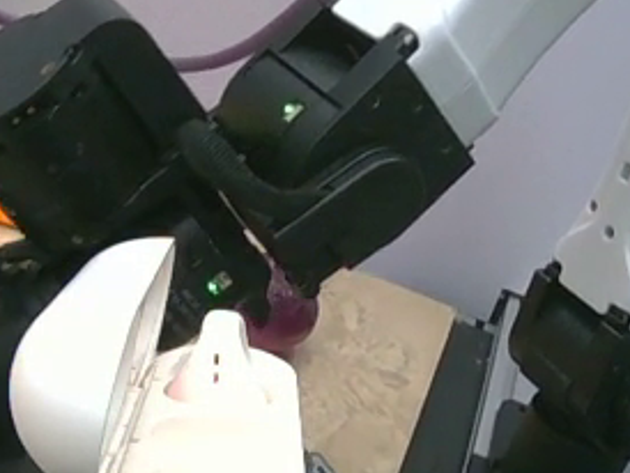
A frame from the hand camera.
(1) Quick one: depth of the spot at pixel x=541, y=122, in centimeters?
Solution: 75 cm
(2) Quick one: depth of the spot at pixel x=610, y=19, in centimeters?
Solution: 71 cm
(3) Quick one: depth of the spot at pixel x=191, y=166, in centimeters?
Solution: 28 cm
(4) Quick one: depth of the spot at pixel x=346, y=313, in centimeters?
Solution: 70 cm
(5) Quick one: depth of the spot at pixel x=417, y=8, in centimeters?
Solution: 30 cm
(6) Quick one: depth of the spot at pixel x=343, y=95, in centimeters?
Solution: 29 cm
